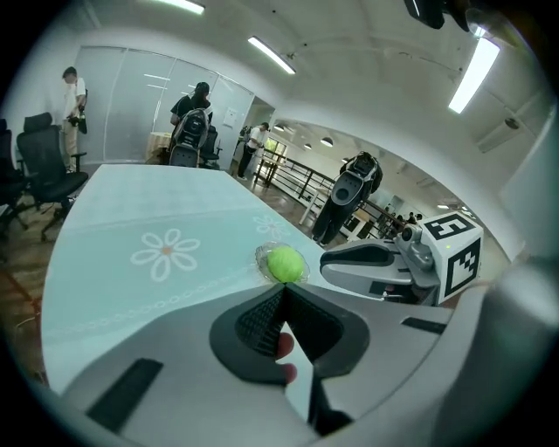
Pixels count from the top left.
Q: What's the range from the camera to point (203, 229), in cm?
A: About 35.7 centimeters from the camera.
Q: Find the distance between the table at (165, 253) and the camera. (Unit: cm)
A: The table at (165, 253) sits about 23.7 centimeters away.
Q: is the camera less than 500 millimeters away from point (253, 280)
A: yes
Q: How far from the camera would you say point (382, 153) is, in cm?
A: That's 283.8 centimeters.
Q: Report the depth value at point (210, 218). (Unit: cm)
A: Somewhere near 40.8 centimeters.
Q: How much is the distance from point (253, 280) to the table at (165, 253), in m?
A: Just about 0.213 meters.
